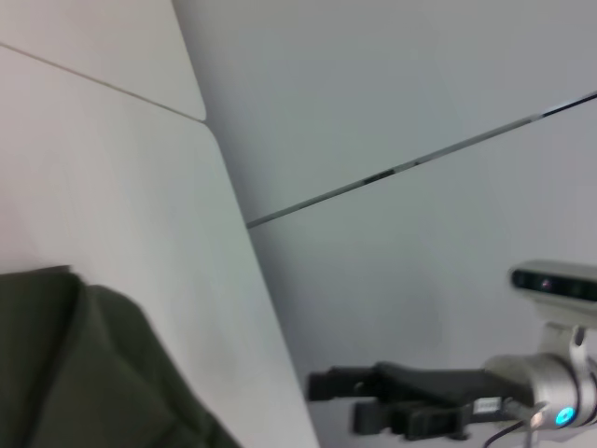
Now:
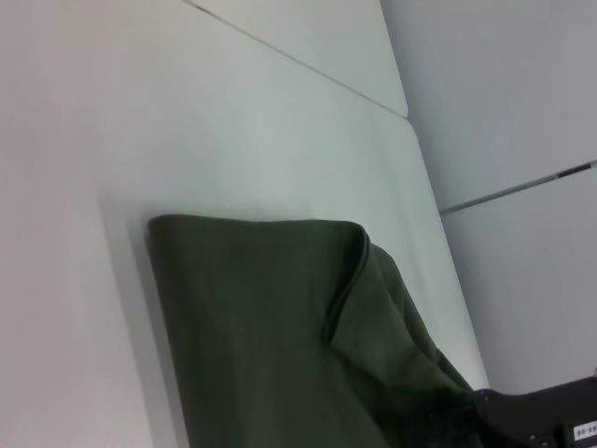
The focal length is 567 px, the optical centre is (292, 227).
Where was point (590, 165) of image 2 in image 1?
[393, 171]
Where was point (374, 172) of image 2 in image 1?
[154, 188]
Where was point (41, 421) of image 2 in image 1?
out of view
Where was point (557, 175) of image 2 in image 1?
[363, 181]
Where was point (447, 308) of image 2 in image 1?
[256, 335]
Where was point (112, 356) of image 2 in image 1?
out of view
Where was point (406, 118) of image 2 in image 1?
[203, 121]
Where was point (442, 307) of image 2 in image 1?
[250, 335]
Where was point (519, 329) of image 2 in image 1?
[335, 347]
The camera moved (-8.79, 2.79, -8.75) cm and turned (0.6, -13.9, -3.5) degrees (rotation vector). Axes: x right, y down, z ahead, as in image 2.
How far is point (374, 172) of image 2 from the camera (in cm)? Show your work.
Match in image 1: (154, 188)
Lens distortion: small
With the camera's turn undone = (154, 188) rotated by (-0.6, 13.9, 3.5) degrees = (297, 191)
Parallax in x = 297 - 374 = -77 px
Pixels from centre = 297 - 292 = 5 px
Depth = (focal length * move right - pixels from centre * move ahead) / parallax = (567 * (-8.79) - 5 * (-8.75)) / (-77) = (-4983.93 - (-43.75)) / (-77) = -4940.18 / (-77) = 64.2 cm
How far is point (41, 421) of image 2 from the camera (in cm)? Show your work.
Match in image 1: out of view, so can't triangulate
Depth: about 24.7 cm
